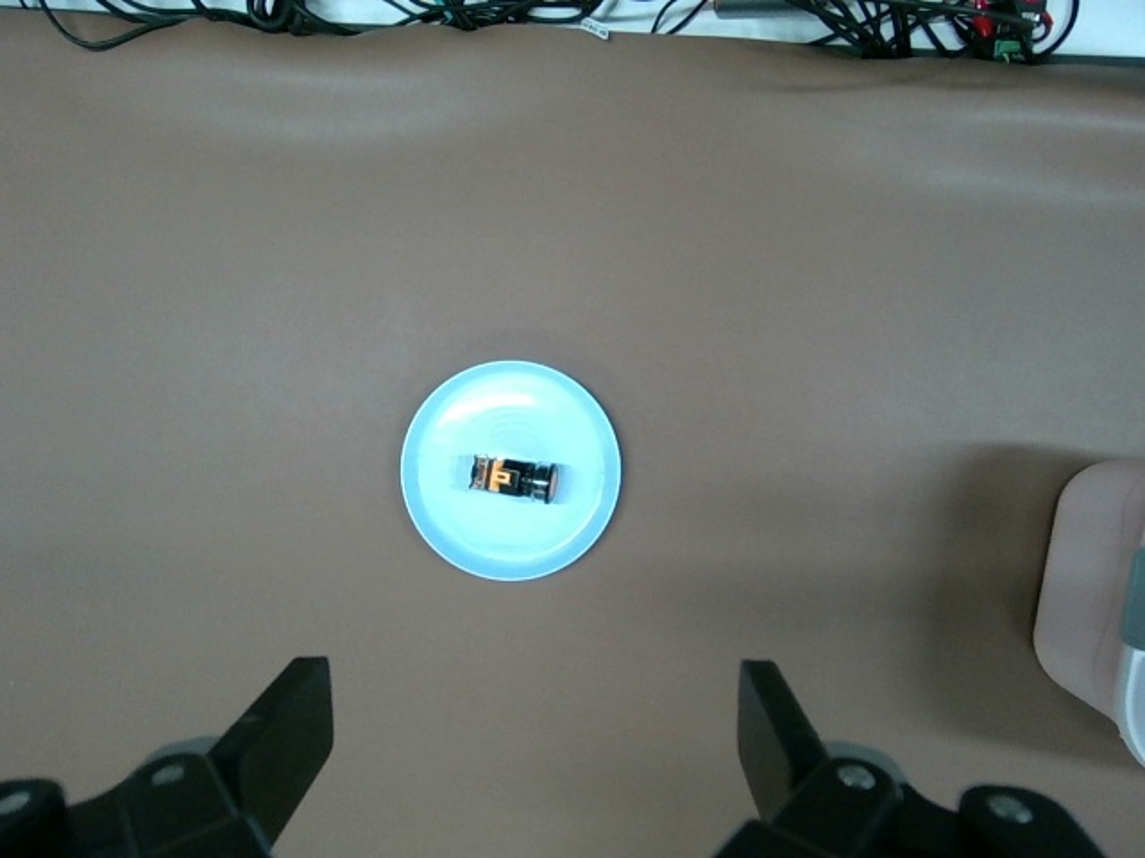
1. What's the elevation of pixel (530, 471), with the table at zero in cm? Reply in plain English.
It's 3.2 cm up.
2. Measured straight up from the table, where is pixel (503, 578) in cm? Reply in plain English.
It's 1.9 cm up.
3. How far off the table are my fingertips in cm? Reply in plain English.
The drop is 43.8 cm.
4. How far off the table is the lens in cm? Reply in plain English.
The camera is at 60.2 cm.
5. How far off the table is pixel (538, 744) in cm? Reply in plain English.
It's 0.0 cm up.
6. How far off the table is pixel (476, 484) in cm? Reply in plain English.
It's 2.9 cm up.
